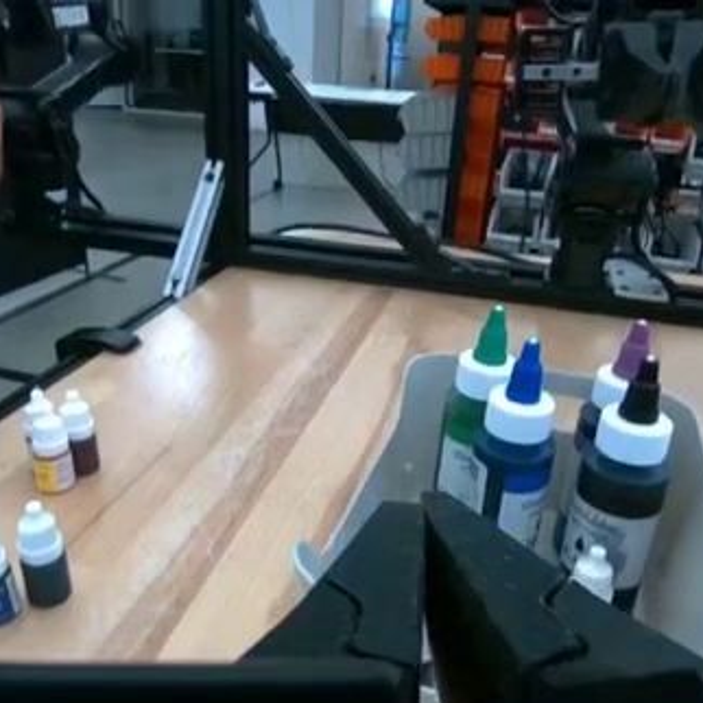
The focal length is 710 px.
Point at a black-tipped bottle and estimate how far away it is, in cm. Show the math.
Position in the image: (621, 481)
Opposite edges: (581, 468), (665, 490)
Span in the image = sqrt((665 - 581)^2 + (490 - 468)^2) = 87 px
True span ≈ 3.2 cm
Distance = focal length * true span / span in the image = 710 * 3.2 / 87 = 26.1 cm
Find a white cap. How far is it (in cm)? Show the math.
Position in the image: (38, 535)
Opposite edges: (40, 503), (40, 564)
Span in the image = 564 - 503 = 61 px
True span ≈ 2.6 cm
Distance = focal length * true span / span in the image = 710 * 2.6 / 61 = 30.3 cm
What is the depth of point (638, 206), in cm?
64.8
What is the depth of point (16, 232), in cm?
81.0
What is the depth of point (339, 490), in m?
0.397
